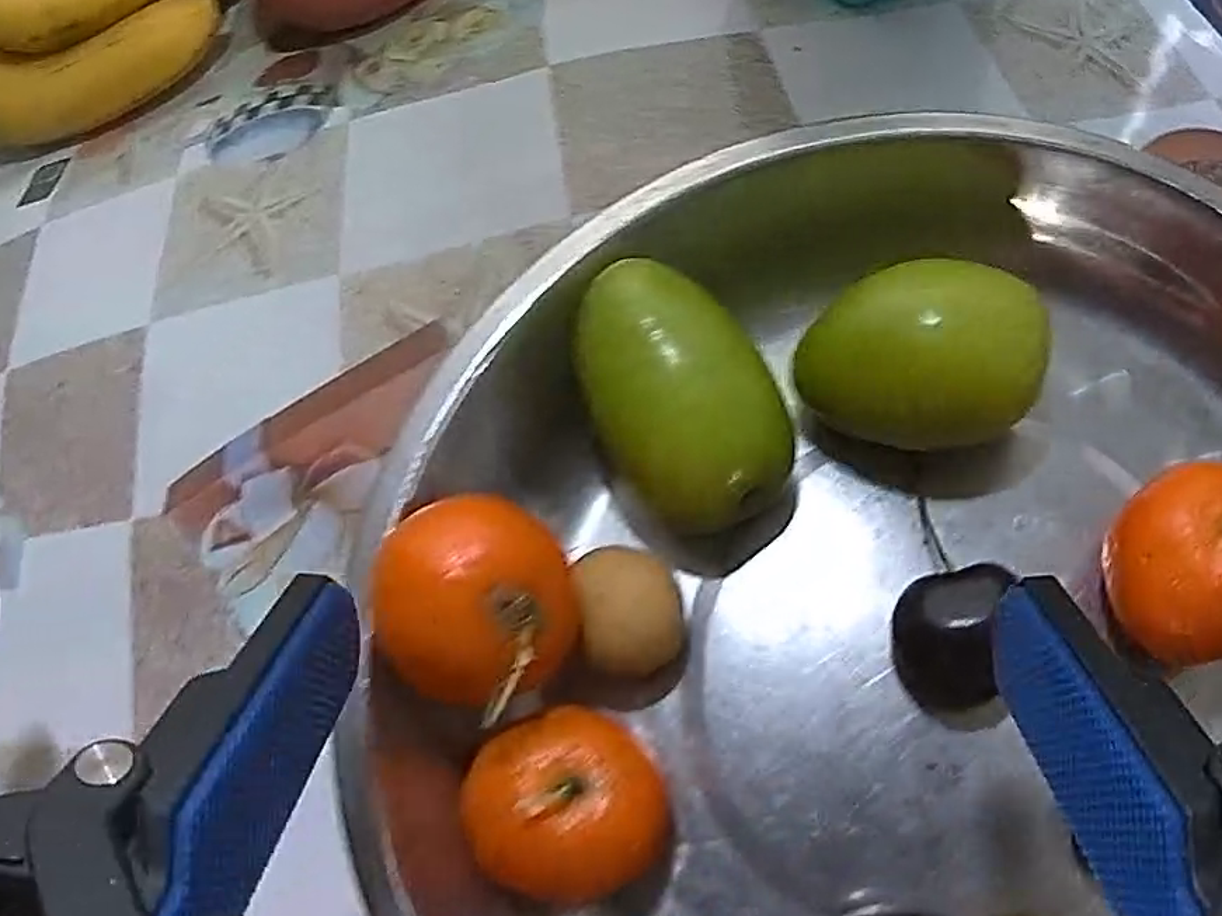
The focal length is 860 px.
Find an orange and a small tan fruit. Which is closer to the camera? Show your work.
Orange: pixel (1200, 547), depth ≈ 13.2 cm
Small tan fruit: pixel (630, 598), depth ≈ 15.5 cm
Comparison: 13.2 < 15.5
Closer: orange
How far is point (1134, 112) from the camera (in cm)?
22.4
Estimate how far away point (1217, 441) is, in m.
0.17
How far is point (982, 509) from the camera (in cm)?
17.5
